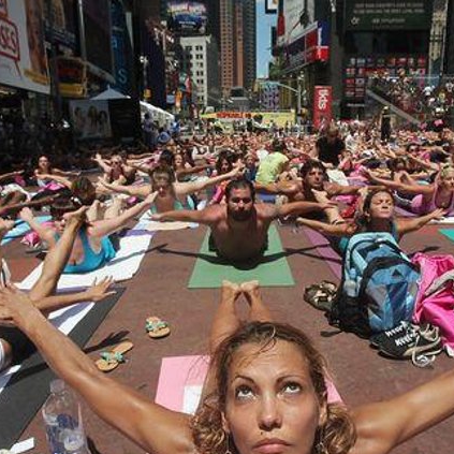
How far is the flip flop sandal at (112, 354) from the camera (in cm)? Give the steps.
Edges: (97, 368), (132, 342)
True size ≈ 36.9 cm
Size in pixels = √((132 − 97)² + (368 − 342)²) = 44 px
Focal length ≈ 480 px
Depth = focal length × true size ÷ size in pixels = 480 × 36.9 ÷ 44 = 402.5 cm
